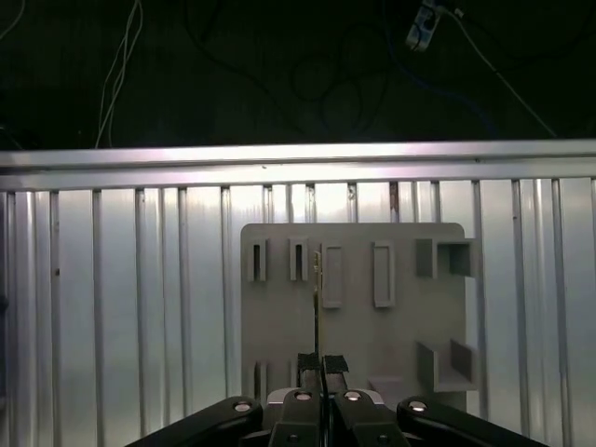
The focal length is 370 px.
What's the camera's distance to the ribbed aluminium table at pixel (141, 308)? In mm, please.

340

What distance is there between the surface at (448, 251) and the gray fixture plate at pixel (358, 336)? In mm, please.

115

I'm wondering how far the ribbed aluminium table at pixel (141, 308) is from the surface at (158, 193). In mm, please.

108

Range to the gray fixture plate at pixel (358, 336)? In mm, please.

337

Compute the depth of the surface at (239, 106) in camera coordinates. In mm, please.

1183

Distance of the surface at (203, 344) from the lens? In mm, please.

341

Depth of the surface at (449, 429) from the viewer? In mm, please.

92

